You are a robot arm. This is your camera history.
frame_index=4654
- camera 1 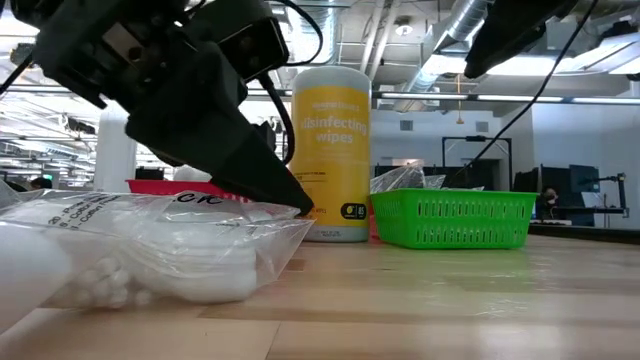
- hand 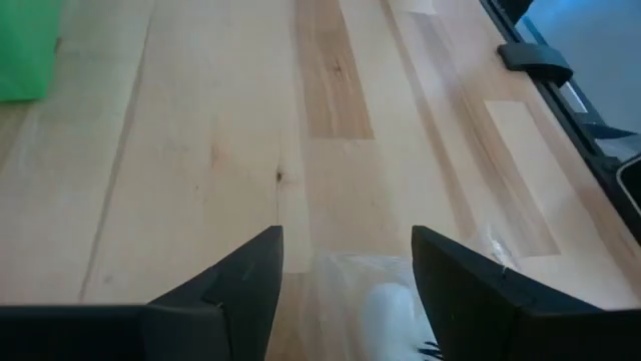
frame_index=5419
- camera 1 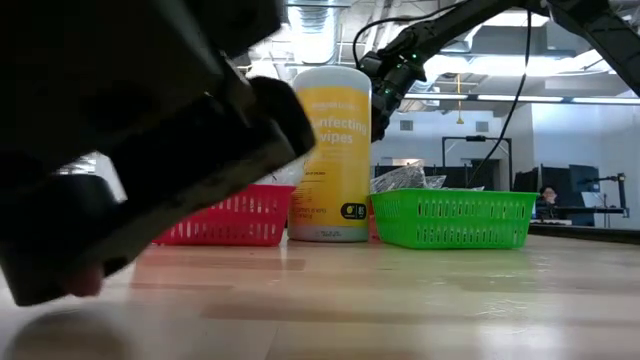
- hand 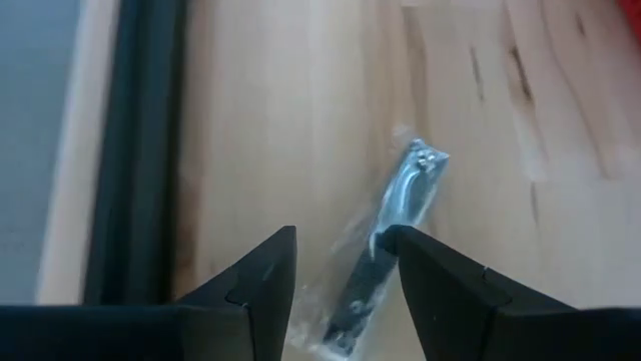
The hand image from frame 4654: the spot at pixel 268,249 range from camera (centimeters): 8.3
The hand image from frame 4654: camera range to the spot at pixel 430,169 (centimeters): 18.3
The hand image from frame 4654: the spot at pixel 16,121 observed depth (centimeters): 15.4
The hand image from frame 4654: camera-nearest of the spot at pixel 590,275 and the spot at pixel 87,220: spot at pixel 87,220
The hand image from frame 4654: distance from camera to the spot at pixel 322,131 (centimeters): 18.4
